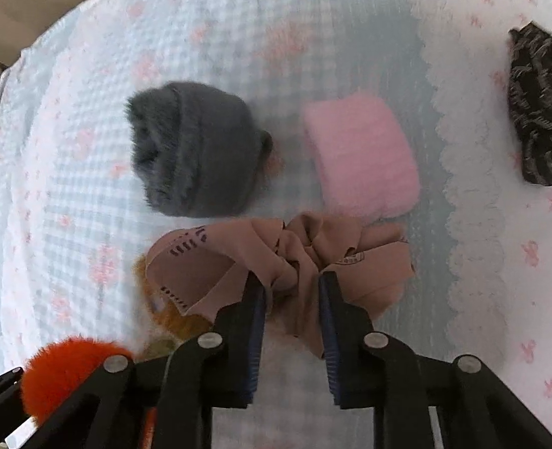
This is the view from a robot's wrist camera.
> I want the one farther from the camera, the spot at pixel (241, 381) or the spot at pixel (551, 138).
spot at pixel (551, 138)
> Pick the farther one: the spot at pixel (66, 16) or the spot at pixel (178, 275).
spot at pixel (66, 16)
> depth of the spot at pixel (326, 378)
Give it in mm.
169
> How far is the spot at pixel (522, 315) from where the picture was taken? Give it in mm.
130
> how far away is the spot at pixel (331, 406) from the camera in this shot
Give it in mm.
164
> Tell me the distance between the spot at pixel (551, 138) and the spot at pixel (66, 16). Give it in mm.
850
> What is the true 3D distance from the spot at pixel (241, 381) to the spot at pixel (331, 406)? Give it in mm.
128
